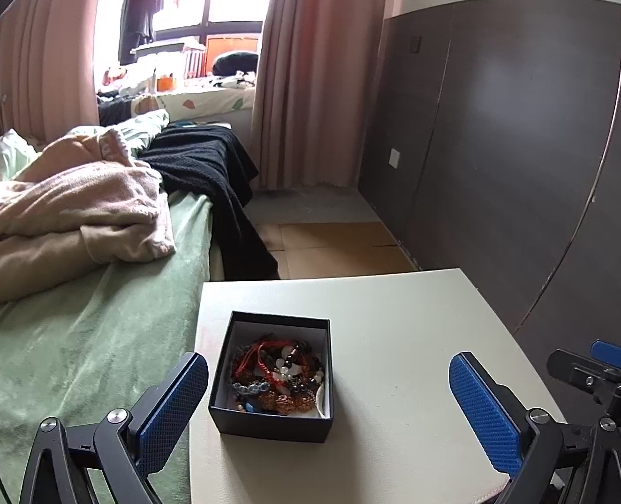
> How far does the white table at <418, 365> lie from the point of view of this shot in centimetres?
30.8
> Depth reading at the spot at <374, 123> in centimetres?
153.3
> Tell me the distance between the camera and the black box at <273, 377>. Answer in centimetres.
25.3
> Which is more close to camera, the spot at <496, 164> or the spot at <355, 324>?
spot at <355, 324>
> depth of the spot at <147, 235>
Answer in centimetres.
43.7
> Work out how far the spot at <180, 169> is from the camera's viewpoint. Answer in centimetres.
65.8
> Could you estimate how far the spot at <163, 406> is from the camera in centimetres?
7.2
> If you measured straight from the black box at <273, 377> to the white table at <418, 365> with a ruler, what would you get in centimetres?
17.4
